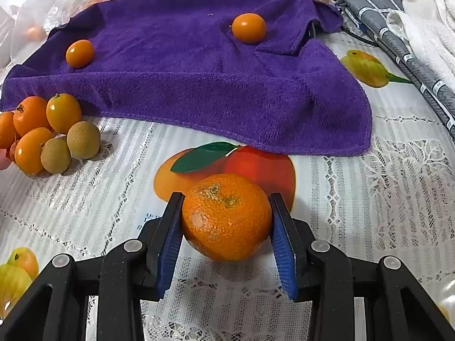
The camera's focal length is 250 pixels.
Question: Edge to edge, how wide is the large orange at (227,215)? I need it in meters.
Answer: 0.038m.

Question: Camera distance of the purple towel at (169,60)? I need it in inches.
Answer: 8.8in.

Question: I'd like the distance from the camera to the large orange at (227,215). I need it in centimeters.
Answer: 9.3cm.

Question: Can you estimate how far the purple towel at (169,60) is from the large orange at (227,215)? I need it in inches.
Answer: 6.9in.

